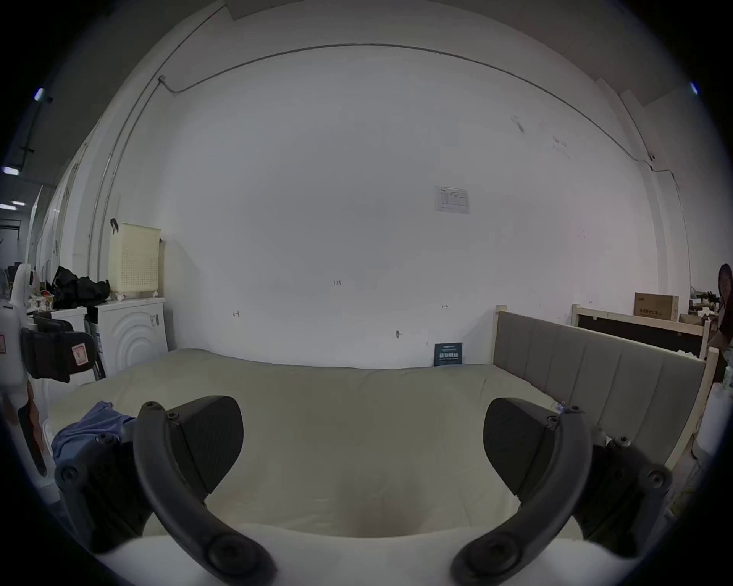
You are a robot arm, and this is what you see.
Point x=217, y=253 sits 1164 mm from the camera.
Relative to the camera, point x=276, y=111 sits at a depth of 1111 mm.
In the real scene, point x=276, y=111 and point x=217, y=253 are separated by 1098 mm, point to point.
In this image, the depth of point x=439, y=192 is roughly 1167 mm.
